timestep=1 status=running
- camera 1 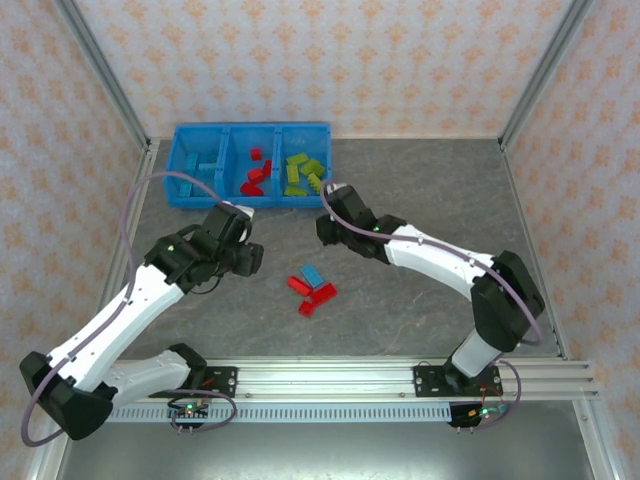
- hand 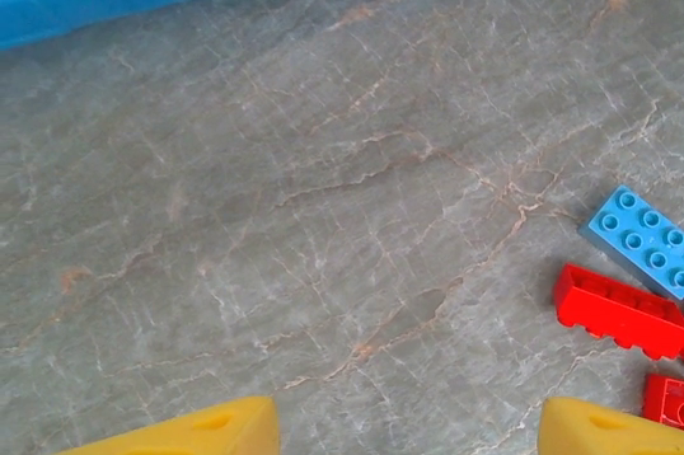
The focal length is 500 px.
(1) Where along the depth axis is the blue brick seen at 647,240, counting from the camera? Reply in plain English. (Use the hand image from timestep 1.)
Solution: The depth of the blue brick seen at 647,240 is 273 millimeters.
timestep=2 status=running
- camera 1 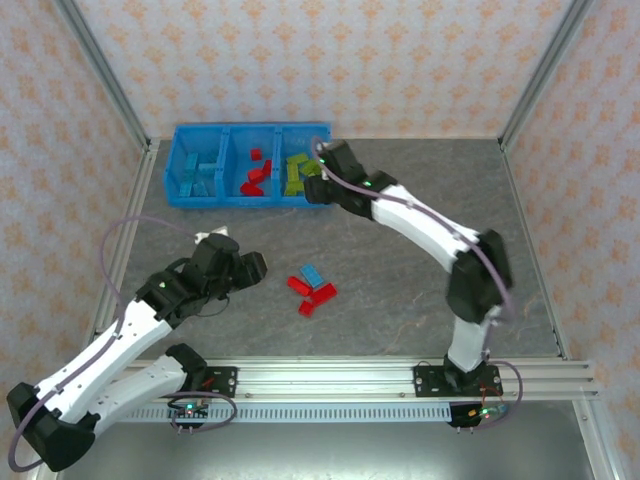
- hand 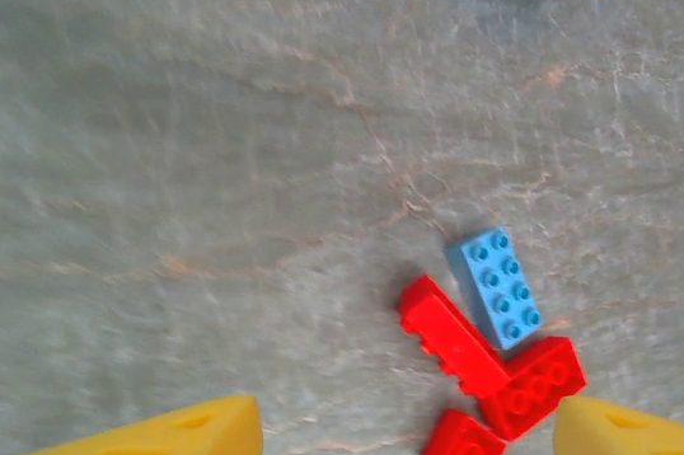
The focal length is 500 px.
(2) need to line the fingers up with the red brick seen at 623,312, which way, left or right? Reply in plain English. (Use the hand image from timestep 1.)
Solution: The lateral correction needed for the red brick seen at 623,312 is to the right.
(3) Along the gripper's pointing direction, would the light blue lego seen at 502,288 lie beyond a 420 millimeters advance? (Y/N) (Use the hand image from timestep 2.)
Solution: N.
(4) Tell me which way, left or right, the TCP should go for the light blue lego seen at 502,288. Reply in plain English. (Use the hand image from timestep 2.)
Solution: Measured against the claw, the light blue lego seen at 502,288 lies right.
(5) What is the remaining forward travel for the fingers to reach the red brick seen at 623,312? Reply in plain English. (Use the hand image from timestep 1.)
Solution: Along the tool axis, the red brick seen at 623,312 sits beyond the tool tip by 142 millimeters.
